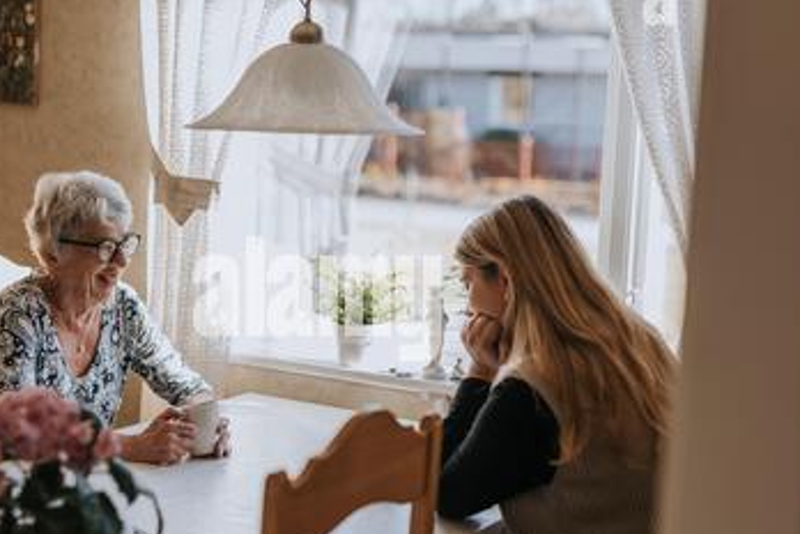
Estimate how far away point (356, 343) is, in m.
2.97
